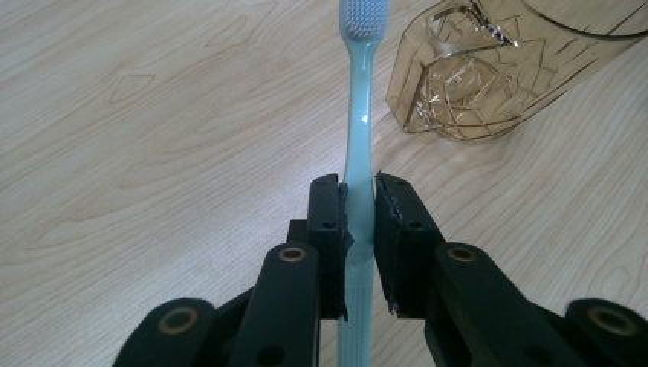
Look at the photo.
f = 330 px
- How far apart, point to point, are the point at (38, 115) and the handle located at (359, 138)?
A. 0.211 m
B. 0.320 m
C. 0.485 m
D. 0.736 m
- A.
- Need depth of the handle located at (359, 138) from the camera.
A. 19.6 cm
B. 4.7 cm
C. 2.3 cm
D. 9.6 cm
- D.
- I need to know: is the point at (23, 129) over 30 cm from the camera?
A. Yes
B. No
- B.
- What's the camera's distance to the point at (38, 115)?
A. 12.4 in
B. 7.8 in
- B.
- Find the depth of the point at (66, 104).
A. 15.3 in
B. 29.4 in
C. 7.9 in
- C.
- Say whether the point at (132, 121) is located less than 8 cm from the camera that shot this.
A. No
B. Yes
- A.
